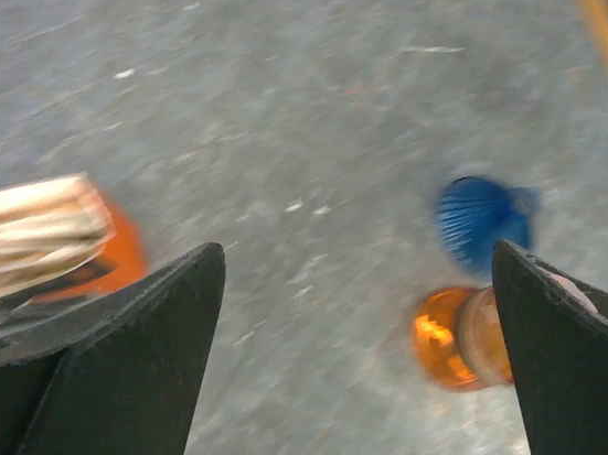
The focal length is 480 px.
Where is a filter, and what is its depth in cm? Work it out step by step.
Position in the image: (486, 209)
Edges: (436, 217), (532, 236)
Size in pixels = √((532 - 436)² + (236 - 217)²) = 98 px
Real size ≈ 9.6 cm
Distance = focal length · real size / size in pixels = 480 · 9.6 / 98 = 47.0 cm
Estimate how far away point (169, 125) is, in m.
0.436
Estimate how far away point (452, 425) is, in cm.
39.8
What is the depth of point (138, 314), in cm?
9.2
